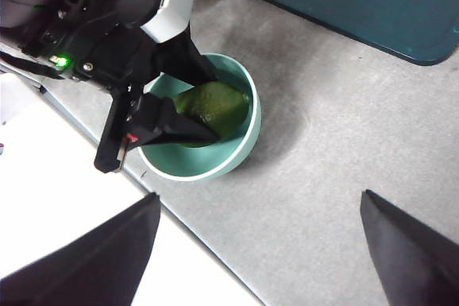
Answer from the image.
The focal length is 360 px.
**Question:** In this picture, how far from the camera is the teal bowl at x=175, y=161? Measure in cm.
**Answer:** Around 32.8 cm.

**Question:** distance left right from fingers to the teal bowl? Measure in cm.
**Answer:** Left by 7.8 cm.

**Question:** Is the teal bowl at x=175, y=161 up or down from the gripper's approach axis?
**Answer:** Down.

